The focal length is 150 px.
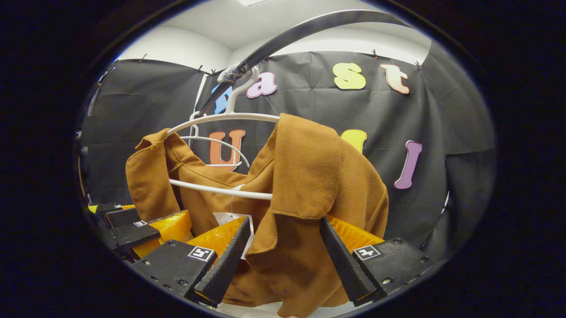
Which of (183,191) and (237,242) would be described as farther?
(183,191)

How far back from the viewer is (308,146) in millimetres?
122

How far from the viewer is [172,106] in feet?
2.332

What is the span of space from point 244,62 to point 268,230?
210 mm

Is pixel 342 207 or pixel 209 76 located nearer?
pixel 342 207

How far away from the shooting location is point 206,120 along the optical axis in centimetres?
15.0

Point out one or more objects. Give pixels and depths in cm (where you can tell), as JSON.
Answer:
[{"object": "brown shirt", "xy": [309, 176], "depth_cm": 11.8}, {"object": "white hanger", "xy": [221, 190]}, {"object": "black rail", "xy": [309, 26]}]

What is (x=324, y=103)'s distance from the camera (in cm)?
70.4

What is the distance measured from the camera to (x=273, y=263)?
13.9 centimetres

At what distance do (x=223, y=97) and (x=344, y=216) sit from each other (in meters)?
1.072

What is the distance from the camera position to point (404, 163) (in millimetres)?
542

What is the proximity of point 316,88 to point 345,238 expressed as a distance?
2.817ft

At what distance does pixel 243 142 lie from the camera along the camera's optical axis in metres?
0.829

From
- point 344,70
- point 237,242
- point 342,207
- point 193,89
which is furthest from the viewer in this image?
point 193,89

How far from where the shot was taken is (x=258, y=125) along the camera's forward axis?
803 mm

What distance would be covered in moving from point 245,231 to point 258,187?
2.44 inches

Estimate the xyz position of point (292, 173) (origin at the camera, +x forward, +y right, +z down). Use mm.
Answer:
(119, 7, 11)

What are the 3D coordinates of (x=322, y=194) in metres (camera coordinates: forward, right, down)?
(0.116, 0.033, 0.032)
